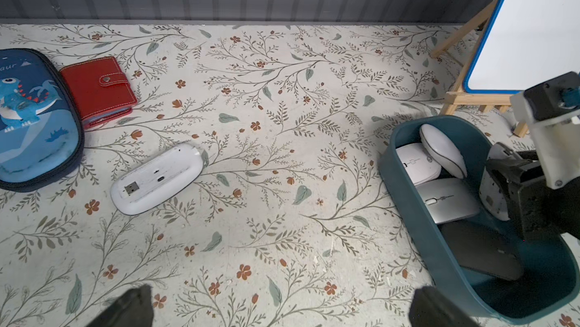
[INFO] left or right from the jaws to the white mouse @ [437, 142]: Right.
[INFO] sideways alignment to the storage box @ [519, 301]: Right 28.6 cm.
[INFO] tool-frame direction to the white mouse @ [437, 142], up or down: Down.
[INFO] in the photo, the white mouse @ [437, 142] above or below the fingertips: Above.
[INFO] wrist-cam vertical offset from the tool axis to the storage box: Down 21.4 cm.
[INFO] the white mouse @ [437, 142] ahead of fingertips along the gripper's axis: 28.8 cm.
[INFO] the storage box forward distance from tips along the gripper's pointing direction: 14.9 cm.
